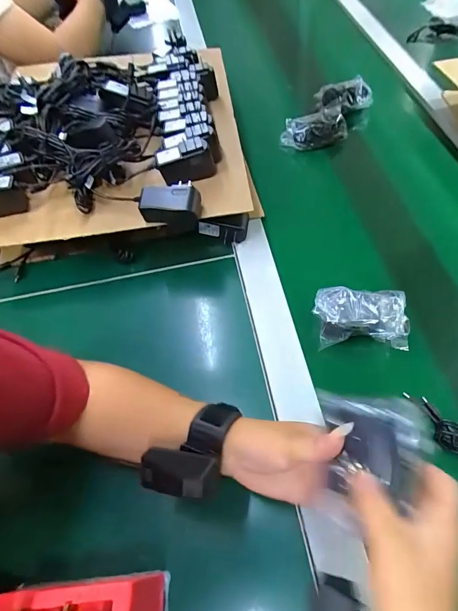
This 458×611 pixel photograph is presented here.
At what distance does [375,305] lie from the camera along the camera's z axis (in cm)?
42.0

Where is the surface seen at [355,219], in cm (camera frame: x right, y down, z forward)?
(28.3, -18.3, 76.4)

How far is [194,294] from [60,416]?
27.6 centimetres

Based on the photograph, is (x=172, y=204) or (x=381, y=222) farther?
(x=381, y=222)

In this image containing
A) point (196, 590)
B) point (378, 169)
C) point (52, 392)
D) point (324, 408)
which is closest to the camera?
point (324, 408)

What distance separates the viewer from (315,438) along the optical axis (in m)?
0.25

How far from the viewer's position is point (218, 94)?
0.68m

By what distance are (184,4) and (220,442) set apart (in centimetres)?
137.3

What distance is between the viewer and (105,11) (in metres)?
0.94

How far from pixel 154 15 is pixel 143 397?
1285mm

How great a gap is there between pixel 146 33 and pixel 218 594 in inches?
54.07

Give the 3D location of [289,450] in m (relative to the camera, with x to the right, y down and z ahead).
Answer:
(0.048, 0.112, 0.260)

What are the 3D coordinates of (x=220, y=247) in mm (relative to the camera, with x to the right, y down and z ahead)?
(-5, -82, 550)

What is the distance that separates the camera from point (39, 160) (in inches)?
21.66

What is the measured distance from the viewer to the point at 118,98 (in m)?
0.59

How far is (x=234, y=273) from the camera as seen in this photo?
21.26 inches

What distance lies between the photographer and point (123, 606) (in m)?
0.25

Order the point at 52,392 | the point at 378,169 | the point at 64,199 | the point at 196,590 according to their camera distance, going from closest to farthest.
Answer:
the point at 52,392 → the point at 196,590 → the point at 64,199 → the point at 378,169

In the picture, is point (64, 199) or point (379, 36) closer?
point (64, 199)

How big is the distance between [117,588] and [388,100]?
4.040 feet

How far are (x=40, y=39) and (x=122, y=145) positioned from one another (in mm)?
468

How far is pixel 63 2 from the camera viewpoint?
1.08 meters

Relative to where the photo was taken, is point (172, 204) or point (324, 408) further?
point (172, 204)
